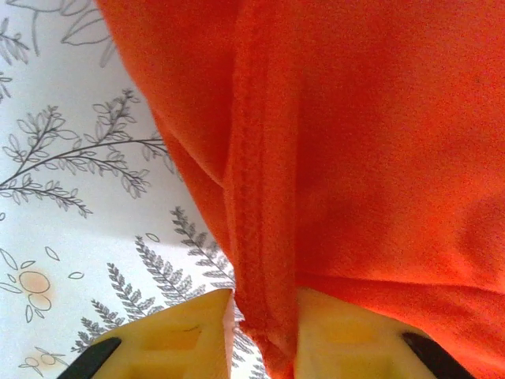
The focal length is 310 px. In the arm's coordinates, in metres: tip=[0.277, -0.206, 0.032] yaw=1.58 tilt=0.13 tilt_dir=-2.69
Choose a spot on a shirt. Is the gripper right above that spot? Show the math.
Shirt: pixel (260, 238)
Spot straight below the gripper: (261, 302)
Error right in the image ≈ 0.000 m
Error up in the image ≈ 0.023 m
Image right, in the arm's axes = (cos(yaw), sin(yaw)) = (cos(1.58), sin(1.58)) = (-0.009, 1.000)
Image up, in the arm's axes = (-sin(yaw), cos(yaw)) = (-1.000, -0.009)
Move = error right * image right + error up * image up = 0.000 * (-0.009, 1.000) + 0.023 * (-1.000, -0.009) = (-0.023, 0.000) m
Goal = tip + move = (0.277, -0.206) + (-0.023, 0.000) = (0.254, -0.206) m
Distance to move = sqrt((-0.023)^2 + 0.000^2) = 0.023 m
Lined up (within 0.02 m)? 0.023 >= 0.02, so no
